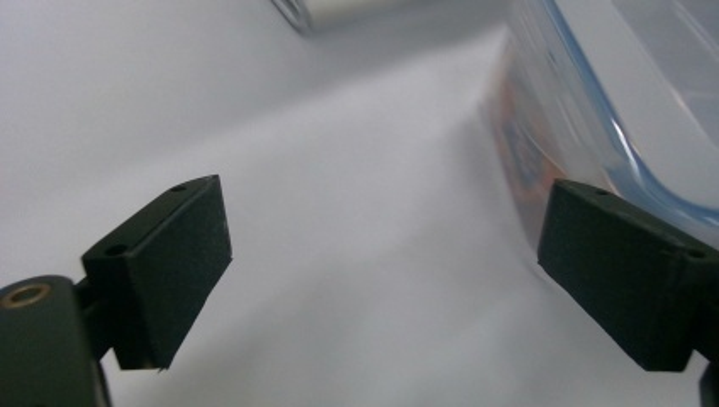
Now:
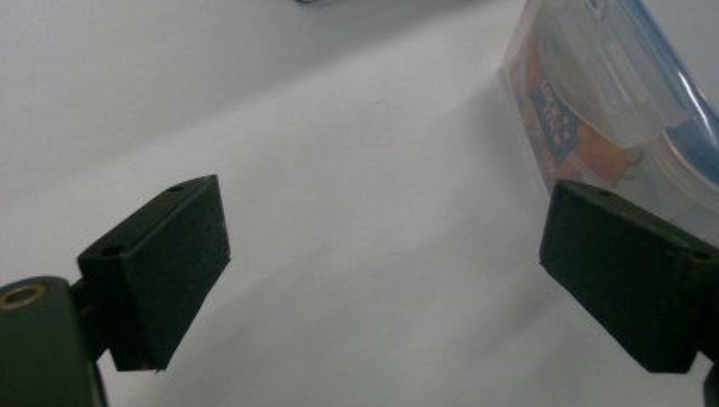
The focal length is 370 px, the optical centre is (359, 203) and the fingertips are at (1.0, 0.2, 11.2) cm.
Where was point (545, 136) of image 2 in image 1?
[516, 167]
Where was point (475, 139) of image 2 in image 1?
[457, 167]
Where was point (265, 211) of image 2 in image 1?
[265, 224]
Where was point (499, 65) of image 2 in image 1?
[478, 99]
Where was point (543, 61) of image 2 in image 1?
[514, 101]
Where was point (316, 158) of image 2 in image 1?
[313, 179]
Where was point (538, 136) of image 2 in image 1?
[510, 167]
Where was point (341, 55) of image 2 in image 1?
[337, 84]
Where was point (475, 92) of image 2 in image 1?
[457, 124]
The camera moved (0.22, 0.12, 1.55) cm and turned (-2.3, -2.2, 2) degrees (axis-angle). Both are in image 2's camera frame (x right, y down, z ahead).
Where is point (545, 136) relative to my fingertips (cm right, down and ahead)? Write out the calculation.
Match in image 1: (516, 167)
Lens distortion: small
Corrected for the turn = (516, 167) rotated by (2.3, 2.2, -2) degrees = (532, 145)
Parallax in x = 532 − 545 = -13 px
Pixels from centre = 532 − 359 = 173 px
Depth = (focal length × move right − pixels from centre × move ahead) ÷ parallax = (370 × 0.22 − 173 × 1.55) ÷ (-13) = (81.4 − 268.15) ÷ (-13) = -186.75 ÷ (-13) = 14.4 cm
Right of the camera = (x − centre x) × depth ÷ focal length = (545 − 359) × 14.4 ÷ 370 = 7.2 cm
Down from the camera = (y − centre y) × depth ÷ focal length = (136 − 203) × 14.4 ÷ 370 = -2.6 cm
From the fingertips = (right, down, depth) − fingertips = (7.2, -2.6, 14.4) − (1.0, 0.2, 11.2) = (6.2, -2.8, 3.2) cm
Would the fingertips close on that exact spot? no
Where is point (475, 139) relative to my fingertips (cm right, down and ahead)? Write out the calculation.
Match in image 1: (457, 167)
Lens distortion: small
Corrected for the turn = (457, 167) rotated by (2.3, 2.2, -2) degrees = (471, 148)
Parallax in y = 148 − 139 = 9 px, too small to triangulate
Depth ≈ 15.7 cm
Right of the camera = (x − centre x) × depth ÷ focal length = (475 − 359) × 15.7 ÷ 370 = 4.9 cm
Down from the camera = (y − centre y) × depth ÷ focal length = (139 − 203) × 15.7 ÷ 370 = -2.7 cm
From the fingertips = (right, down, depth) − fingertips = (4.9, -2.7, 15.7) − (1.0, 0.2, 11.2) = (3.9, -2.9, 4.5) cm
Would the fingertips close on that exact spot? no
